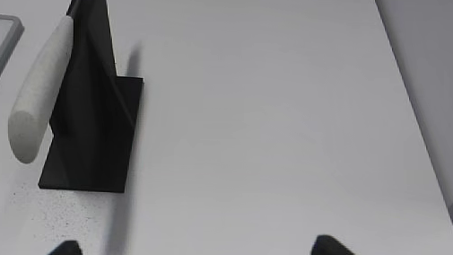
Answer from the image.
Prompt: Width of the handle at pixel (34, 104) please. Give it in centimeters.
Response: 2.2 cm

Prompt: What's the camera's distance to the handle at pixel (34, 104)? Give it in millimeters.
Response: 268 mm

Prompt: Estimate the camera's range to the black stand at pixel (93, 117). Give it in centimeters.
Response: 39.5 cm

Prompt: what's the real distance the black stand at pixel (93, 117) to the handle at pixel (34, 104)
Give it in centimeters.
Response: 12.7 cm

